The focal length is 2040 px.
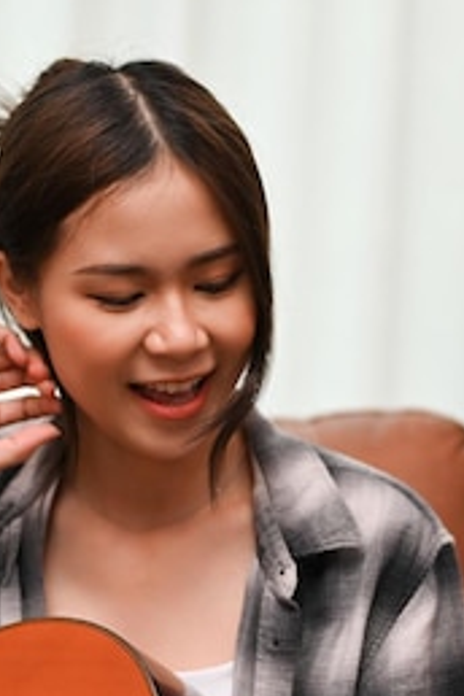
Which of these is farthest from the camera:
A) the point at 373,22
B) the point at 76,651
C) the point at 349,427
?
the point at 373,22

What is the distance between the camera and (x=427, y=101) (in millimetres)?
2544

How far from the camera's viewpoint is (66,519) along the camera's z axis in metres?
1.80

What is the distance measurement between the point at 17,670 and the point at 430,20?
127 centimetres

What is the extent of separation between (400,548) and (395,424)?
0.51 meters

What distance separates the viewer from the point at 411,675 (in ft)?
5.25

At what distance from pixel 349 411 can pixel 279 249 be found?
1.05ft

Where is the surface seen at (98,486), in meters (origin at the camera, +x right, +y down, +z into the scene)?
(-0.12, 0.12, 1.79)

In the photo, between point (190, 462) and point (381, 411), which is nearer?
point (190, 462)

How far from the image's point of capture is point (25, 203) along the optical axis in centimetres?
168

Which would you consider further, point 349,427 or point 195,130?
point 349,427

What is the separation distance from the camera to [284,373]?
2.53 meters

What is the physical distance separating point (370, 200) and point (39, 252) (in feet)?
2.98

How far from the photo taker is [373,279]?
2511 millimetres

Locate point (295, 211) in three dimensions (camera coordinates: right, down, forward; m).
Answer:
(0.08, -0.17, 2.53)

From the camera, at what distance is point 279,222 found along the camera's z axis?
2.55m

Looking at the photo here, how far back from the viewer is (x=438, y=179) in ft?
8.32

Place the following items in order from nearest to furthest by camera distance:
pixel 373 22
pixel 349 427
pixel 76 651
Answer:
pixel 76 651
pixel 349 427
pixel 373 22

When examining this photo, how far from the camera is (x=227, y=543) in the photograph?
1735mm

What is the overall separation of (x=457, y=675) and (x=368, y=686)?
0.23 feet

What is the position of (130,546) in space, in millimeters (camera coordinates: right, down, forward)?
(-87, 171, 1753)

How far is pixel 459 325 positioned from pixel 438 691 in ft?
3.21

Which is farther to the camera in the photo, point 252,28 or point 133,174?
point 252,28
